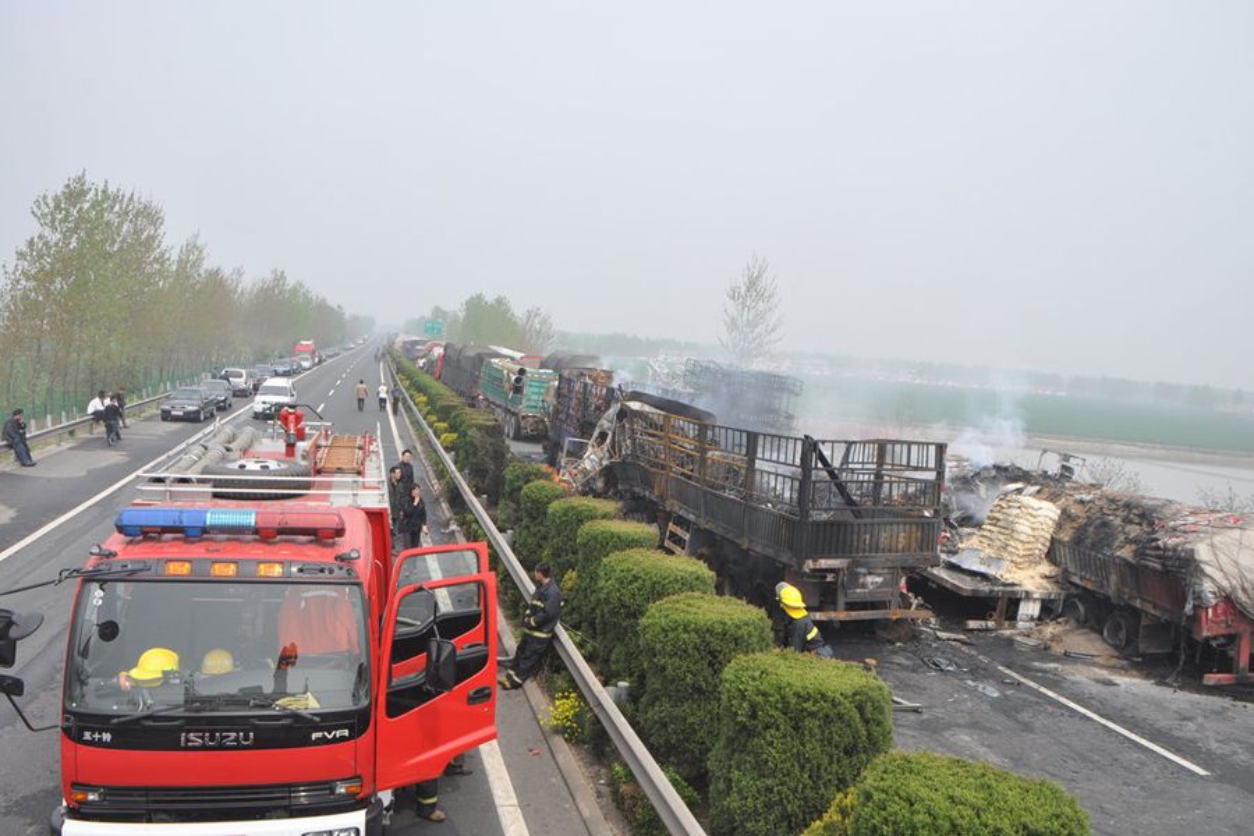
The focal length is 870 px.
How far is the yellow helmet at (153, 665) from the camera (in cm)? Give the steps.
Edge pixels: (131, 683), (175, 652)
Physical size ≈ 29.5 cm
Size in the image = √((175 − 131)² + (683 − 652)²) = 54 px
Distance = focal length × physical size ÷ size in the image = 870 × 29.5 ÷ 54 = 475.3 cm
